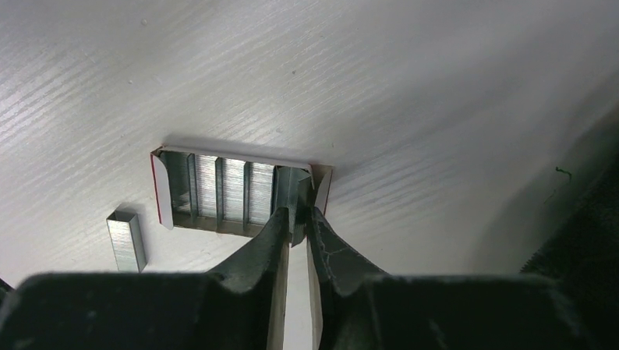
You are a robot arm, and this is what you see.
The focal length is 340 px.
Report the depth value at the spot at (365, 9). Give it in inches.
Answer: 4.6
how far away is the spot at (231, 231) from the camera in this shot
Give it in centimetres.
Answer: 16.4
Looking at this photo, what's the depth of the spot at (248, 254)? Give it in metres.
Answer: 0.091
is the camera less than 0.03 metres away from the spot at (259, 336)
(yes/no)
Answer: No.
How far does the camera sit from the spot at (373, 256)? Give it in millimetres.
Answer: 172
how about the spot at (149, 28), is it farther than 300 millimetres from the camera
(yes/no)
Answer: No.
